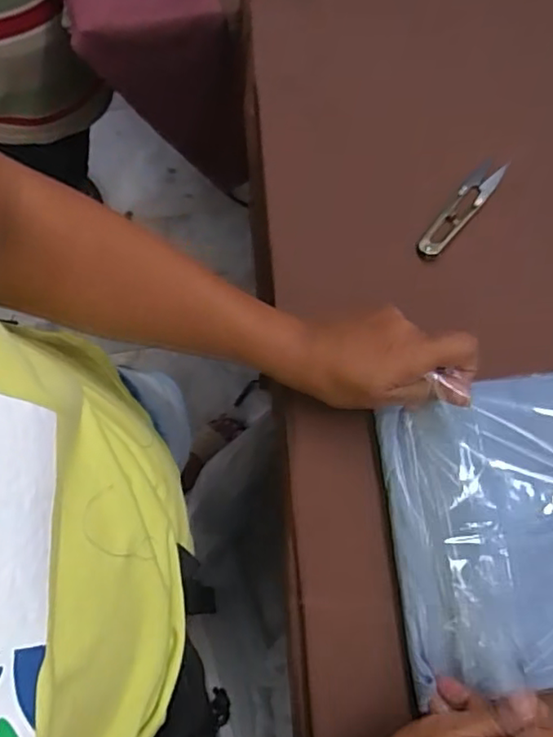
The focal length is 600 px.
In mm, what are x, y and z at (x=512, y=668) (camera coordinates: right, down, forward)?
(153, 196, 390)

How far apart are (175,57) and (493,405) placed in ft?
1.44

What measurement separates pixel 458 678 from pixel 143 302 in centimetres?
31.6

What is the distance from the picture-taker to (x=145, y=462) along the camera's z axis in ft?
1.12

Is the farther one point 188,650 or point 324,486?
point 324,486

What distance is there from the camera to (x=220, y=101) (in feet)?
2.05

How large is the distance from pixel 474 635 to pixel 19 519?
329 millimetres

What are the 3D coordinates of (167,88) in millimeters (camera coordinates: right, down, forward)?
(-112, -286, 621)

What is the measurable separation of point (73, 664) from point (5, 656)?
0.08 meters

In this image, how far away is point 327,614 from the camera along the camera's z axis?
0.42m

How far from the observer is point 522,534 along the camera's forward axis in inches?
15.93

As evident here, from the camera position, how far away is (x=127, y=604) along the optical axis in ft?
0.90

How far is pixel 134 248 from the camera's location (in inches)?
13.77

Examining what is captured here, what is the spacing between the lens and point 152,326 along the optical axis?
375 millimetres

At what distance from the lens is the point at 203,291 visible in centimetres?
37.6

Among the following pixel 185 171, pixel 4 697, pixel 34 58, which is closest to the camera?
pixel 4 697

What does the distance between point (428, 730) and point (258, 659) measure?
28.3 cm

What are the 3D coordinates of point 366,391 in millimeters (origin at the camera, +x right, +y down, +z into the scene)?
(60, 16, 401)

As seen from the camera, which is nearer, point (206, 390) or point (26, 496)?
point (26, 496)

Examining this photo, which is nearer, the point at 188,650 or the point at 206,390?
the point at 188,650

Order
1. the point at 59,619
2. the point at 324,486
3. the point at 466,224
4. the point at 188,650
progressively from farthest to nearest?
the point at 466,224, the point at 324,486, the point at 188,650, the point at 59,619

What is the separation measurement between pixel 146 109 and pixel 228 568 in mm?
507

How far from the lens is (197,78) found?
23.77 inches
